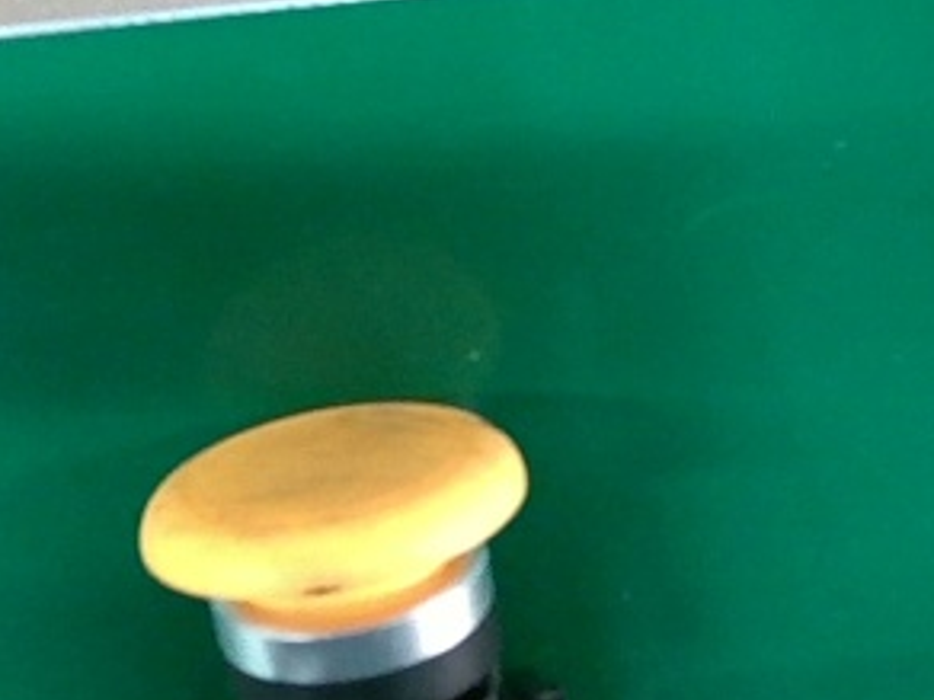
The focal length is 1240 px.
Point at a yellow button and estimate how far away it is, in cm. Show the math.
Location: (327, 519)
Endpoints: (147, 566), (526, 471)
Apparent size = √((526 − 147)² + (566 − 471)²) = 391 px
Physical size ≈ 3.9 cm
Distance from the camera = focal length × physical size / apparent size = 1240 × 3.9 / 391 = 12.4 cm
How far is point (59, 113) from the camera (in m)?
0.125
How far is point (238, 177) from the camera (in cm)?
12.9
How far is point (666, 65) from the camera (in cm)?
12.8
